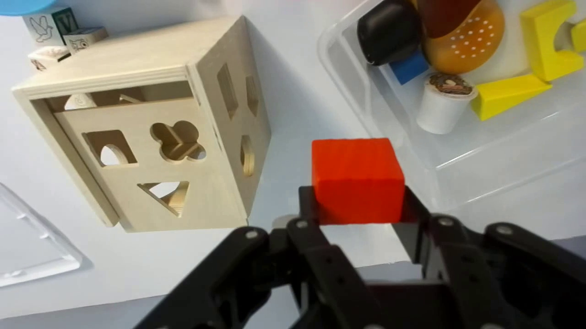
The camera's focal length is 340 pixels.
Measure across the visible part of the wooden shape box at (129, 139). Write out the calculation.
Actual size ≈ 19.3 cm
Opposite edges: (56, 154), (266, 114)
Apparent size = √((266 − 56)² + (154 − 114)²) = 214 px
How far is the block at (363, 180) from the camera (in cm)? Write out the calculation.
Actual size ≈ 4.0 cm
Opposite edges: (312, 182), (403, 180)
Apparent size = √((403 − 312)² + (182 − 180)²) = 91 px
Distance from the camera = focal length × actual size ÷ apparent size = 340 × 4.0 ÷ 91 = 14.9 cm
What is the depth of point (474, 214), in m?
0.457
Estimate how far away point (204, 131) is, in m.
0.250
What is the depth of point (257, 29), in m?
0.333
